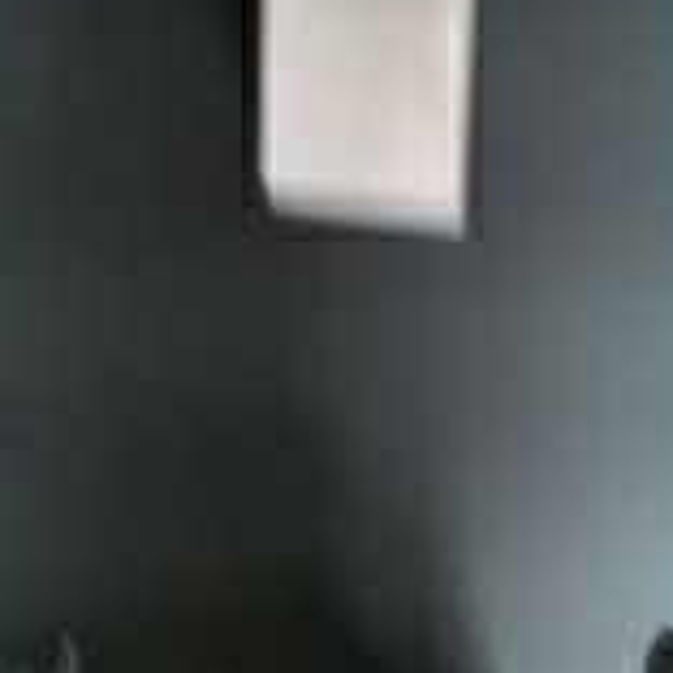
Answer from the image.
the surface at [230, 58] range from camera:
13 centimetres
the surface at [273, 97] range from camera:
10 centimetres
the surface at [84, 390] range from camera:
14 centimetres
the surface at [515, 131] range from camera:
14 centimetres
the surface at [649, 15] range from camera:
14 centimetres
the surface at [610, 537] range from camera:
15 centimetres
